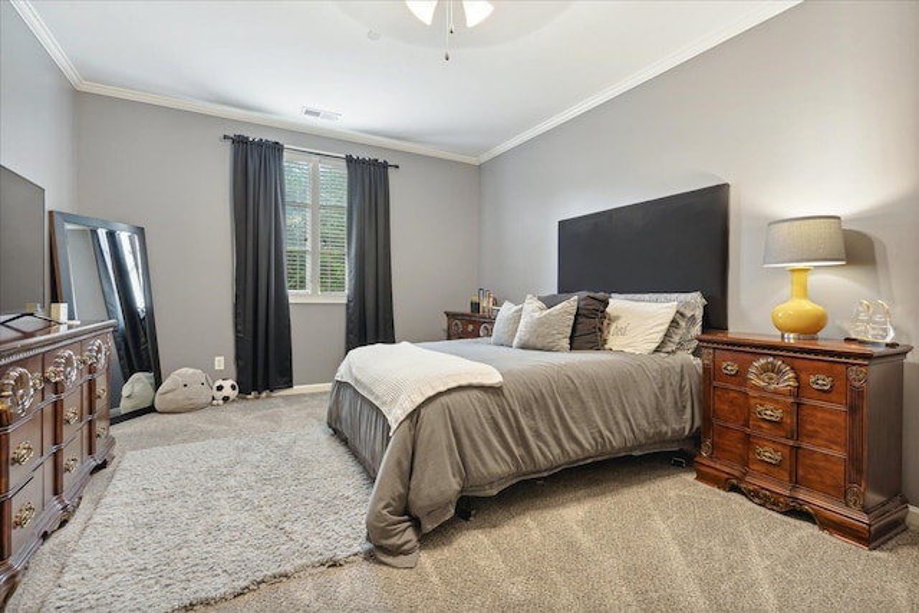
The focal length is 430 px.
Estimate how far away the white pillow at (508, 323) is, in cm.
309.2
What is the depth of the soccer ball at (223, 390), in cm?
384.0
